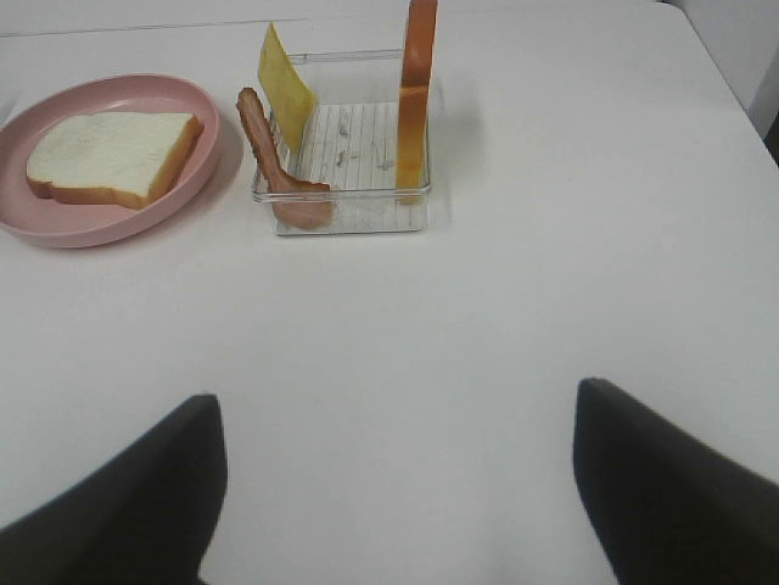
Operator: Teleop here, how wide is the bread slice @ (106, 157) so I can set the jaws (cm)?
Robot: 12.9 centimeters
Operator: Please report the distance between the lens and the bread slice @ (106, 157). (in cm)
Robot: 51.6 centimeters
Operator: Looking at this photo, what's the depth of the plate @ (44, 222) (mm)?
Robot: 500 millimeters
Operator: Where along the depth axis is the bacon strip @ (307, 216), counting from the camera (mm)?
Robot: 465 millimeters
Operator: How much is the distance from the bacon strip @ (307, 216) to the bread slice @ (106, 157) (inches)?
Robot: 7.5 inches
